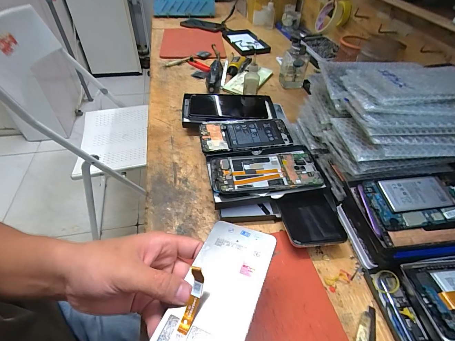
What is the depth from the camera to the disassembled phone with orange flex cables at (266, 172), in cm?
39.0
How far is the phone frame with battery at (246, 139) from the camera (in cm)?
45.1
